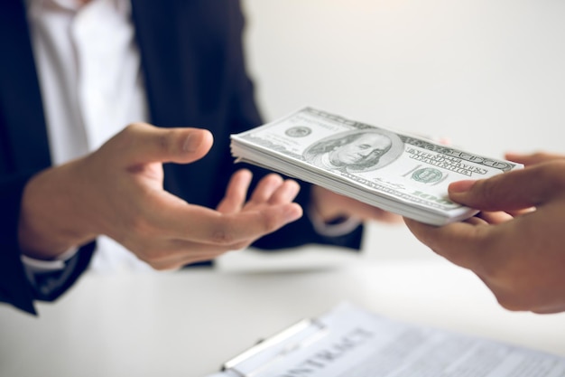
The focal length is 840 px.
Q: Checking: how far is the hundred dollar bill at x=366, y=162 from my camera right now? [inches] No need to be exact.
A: 18 in
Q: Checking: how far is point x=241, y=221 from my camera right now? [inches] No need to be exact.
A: 18 in
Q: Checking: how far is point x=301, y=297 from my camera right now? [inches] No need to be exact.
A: 24 in
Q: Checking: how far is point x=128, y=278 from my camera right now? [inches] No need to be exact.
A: 25 in
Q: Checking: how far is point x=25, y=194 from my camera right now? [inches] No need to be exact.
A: 22 in
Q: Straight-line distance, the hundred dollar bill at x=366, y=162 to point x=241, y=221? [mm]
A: 76 mm
